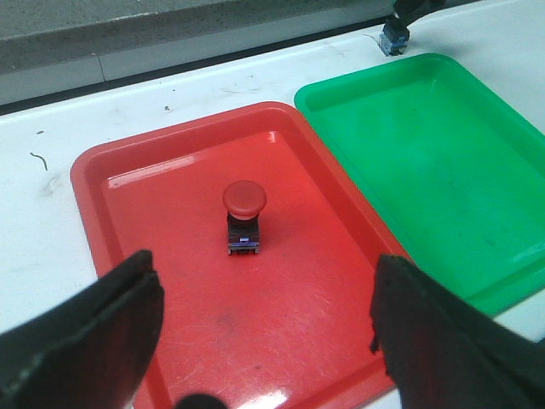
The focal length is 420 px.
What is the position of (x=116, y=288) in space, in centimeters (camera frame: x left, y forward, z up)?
(3.2, 8.7, -1.7)

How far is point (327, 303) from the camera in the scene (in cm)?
38.9

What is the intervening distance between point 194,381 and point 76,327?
0.296 m

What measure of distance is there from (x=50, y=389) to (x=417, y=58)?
2.035ft

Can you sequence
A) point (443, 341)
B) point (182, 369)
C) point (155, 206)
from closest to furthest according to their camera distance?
point (443, 341)
point (182, 369)
point (155, 206)

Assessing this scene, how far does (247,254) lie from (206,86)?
0.263 meters

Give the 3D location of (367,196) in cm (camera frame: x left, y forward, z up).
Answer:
(-9.8, 43.7, 0.8)

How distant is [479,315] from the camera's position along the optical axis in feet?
0.266

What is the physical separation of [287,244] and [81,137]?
0.272m

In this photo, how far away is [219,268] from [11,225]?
0.210m

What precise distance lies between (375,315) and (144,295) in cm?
5.9

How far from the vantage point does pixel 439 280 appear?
16.29 inches

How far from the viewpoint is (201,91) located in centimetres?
55.3

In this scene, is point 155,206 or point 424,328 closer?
point 424,328

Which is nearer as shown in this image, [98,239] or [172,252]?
[98,239]

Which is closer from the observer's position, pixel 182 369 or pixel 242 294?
pixel 182 369

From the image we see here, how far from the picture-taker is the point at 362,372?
34.8 cm

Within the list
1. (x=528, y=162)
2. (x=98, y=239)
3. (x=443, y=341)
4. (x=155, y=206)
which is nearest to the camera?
(x=443, y=341)

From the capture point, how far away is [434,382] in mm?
85

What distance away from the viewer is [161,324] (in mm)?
107

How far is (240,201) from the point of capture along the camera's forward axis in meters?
0.359

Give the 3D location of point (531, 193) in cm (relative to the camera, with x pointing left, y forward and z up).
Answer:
(-30.0, 49.0, 1.3)

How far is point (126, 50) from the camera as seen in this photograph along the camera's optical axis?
0.510 m
